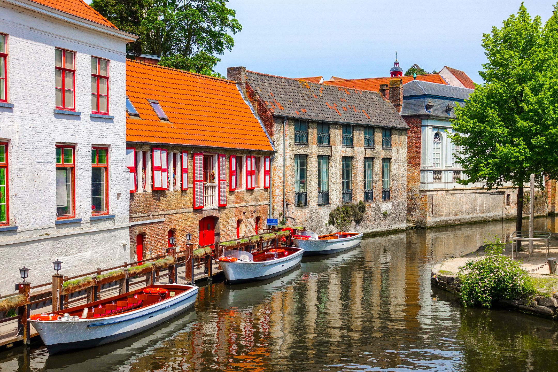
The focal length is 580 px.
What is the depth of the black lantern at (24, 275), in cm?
1314.1
